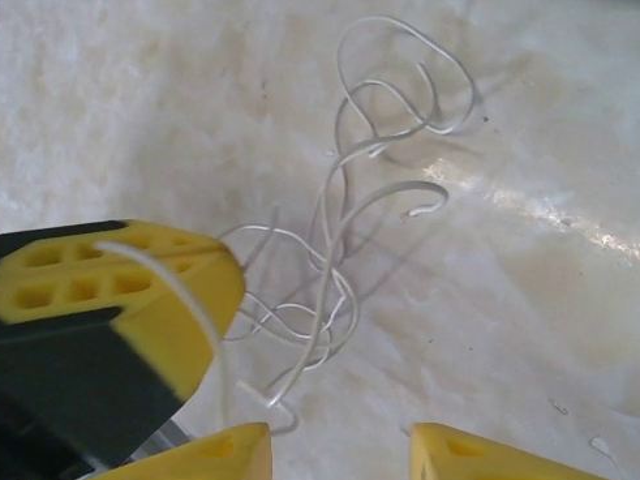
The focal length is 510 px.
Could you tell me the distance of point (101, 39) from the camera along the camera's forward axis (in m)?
0.363

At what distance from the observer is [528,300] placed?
0.174m

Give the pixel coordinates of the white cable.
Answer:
[338, 236]

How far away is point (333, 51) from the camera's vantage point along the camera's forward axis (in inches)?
9.16

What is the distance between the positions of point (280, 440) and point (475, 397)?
0.103 metres

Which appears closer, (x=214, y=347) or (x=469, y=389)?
(x=214, y=347)

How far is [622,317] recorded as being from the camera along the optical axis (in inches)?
6.10

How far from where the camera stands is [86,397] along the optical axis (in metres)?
0.130

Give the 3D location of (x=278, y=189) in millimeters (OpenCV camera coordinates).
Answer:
(-20, -24, 250)

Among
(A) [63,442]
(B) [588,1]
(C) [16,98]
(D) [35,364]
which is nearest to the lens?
(D) [35,364]

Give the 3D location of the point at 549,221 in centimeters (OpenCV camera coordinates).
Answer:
(7.8, -0.6, 17.0)

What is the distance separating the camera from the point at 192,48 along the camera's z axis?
298 mm

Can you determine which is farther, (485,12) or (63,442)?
(485,12)

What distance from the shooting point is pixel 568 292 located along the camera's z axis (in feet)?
0.542

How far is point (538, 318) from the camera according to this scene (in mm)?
171

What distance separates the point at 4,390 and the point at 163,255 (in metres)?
0.050

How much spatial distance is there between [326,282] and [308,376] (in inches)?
1.78
